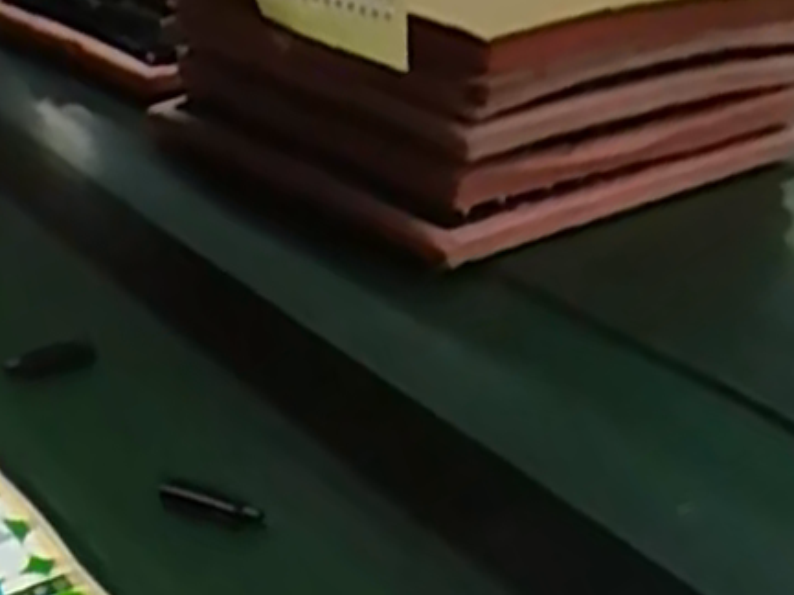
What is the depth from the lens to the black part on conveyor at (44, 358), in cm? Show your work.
Edges: (4, 373), (96, 350)
Actual size across the view ~ 5.8 cm
Size in the image = sqrt((96 - 4)**2 + (373 - 350)**2) = 95 px
Focal length ~ 1270 px
Depth = focal length * actual size / size in the image = 1270 * 5.8 / 95 = 77.5 cm
